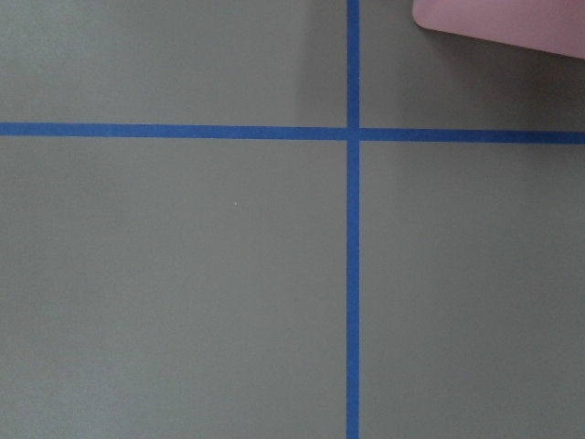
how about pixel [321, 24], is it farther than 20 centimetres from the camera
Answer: Yes
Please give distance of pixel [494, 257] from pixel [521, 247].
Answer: Roughly 2.4 centimetres
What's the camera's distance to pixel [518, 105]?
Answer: Roughly 33.5 centimetres
